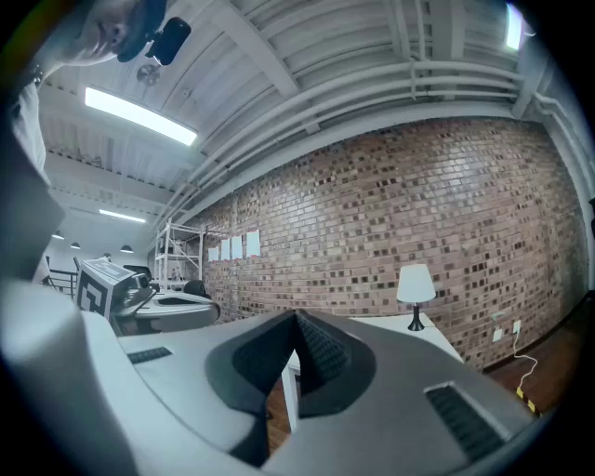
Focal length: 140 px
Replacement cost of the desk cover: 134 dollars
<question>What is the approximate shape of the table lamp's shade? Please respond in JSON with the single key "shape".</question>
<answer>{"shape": "truncated cone"}</answer>
<question>Is distance camera to the white lamp at [415, 284] smaller than 100 centimeters?</question>
<answer>yes</answer>
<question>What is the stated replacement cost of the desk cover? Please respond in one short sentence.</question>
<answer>The stated replacement cost is 134 dollars.</answer>
<question>How far back from the lens is pixel [281, 208]? [cm] Tell me briefly.</question>
<answer>139 centimeters.</answer>
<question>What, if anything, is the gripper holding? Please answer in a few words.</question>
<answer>Nothing; it is empty.</answer>
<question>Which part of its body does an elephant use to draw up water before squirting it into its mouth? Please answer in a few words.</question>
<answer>Its trunk.</answer>
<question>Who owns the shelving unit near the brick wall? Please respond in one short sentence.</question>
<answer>The photo does not allow me to tell who owns the shelving unit.</answer>
